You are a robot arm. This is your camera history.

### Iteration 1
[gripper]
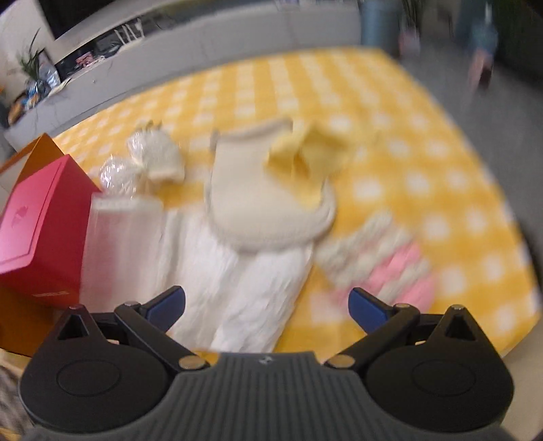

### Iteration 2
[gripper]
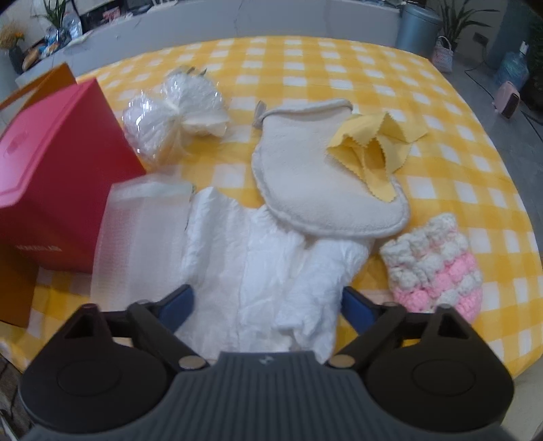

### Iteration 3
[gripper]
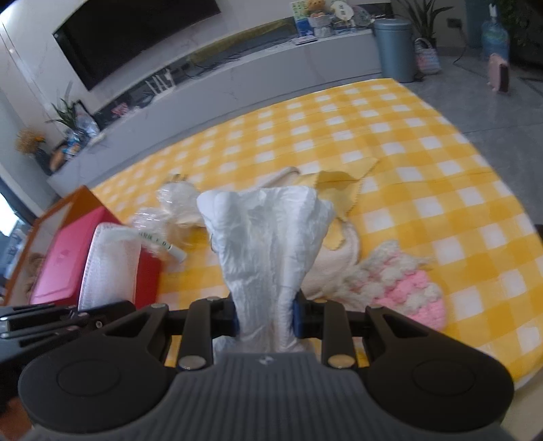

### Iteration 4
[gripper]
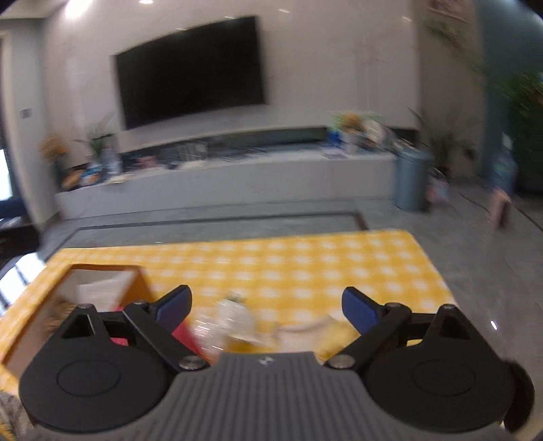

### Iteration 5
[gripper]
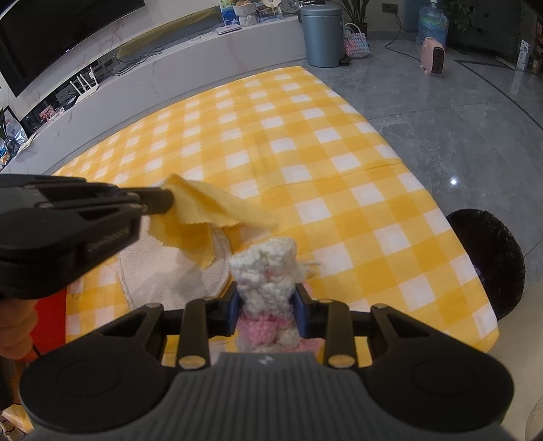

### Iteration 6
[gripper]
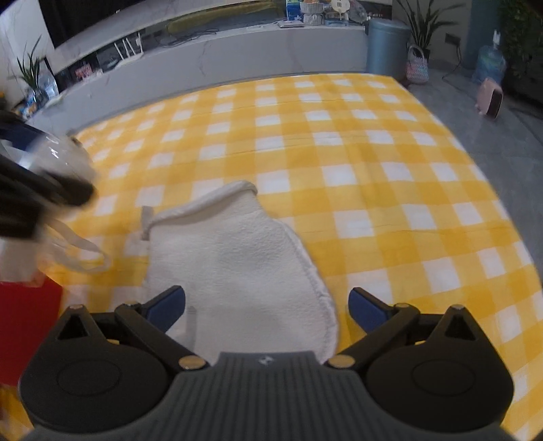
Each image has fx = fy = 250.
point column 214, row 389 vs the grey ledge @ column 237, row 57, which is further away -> The grey ledge @ column 237, row 57
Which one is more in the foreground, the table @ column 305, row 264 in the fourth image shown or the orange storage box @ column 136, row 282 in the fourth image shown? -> The orange storage box
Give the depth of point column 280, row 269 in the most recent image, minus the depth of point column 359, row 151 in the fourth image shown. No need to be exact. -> -147 cm
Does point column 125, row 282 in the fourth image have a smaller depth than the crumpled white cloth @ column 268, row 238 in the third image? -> No
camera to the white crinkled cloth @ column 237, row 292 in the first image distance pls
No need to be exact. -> 20 cm
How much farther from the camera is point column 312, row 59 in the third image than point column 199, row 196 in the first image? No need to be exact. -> 102 cm
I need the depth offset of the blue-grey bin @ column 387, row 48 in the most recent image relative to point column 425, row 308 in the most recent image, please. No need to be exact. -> 83 cm
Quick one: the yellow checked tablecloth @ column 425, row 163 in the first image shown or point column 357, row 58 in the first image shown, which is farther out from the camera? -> Point column 357, row 58 in the first image shown
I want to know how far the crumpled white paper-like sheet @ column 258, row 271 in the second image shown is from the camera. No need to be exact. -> 17 cm
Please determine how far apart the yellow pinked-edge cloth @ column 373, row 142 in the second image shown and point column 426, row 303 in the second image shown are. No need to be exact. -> 14 cm
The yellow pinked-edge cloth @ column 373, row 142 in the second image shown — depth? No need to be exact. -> 20 cm
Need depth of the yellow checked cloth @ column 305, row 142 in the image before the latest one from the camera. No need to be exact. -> 30 cm
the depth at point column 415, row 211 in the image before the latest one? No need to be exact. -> 22 cm
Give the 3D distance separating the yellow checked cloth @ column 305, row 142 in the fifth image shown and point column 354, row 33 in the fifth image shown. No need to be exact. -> 157 cm
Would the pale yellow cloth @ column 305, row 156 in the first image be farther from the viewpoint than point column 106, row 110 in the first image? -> No
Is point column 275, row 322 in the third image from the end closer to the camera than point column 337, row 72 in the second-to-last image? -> Yes
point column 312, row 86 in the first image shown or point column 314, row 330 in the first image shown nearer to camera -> Point column 314, row 330 in the first image shown
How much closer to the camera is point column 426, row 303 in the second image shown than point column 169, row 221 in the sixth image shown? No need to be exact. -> 6 cm
